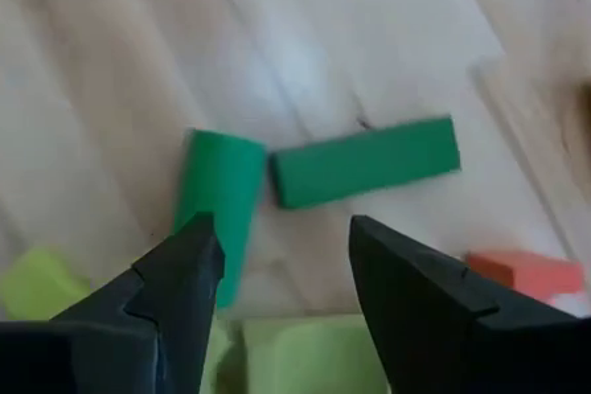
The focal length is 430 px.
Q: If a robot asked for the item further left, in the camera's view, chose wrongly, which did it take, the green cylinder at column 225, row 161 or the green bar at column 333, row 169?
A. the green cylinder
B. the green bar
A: B. the green bar
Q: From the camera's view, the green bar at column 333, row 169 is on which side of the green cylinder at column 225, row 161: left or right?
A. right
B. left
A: A. right
